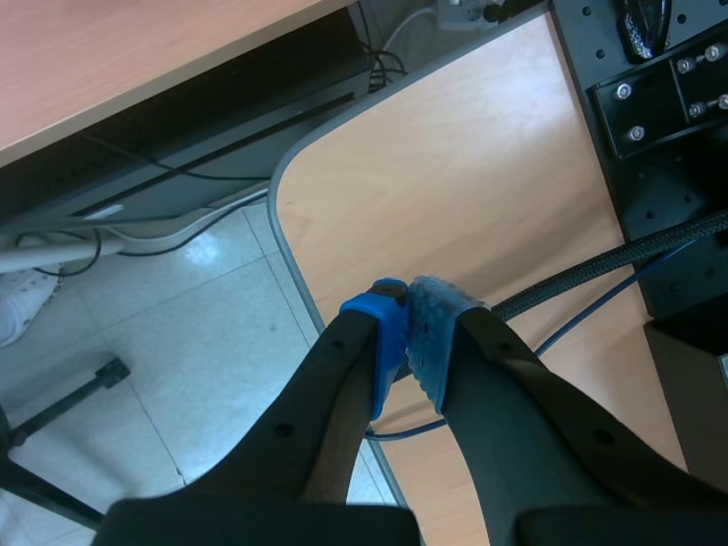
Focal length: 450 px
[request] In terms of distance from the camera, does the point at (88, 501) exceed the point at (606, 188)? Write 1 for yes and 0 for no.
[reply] 1
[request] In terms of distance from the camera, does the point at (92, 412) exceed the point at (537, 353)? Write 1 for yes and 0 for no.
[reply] 1
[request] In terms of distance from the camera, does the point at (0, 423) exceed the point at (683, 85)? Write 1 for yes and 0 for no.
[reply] 1
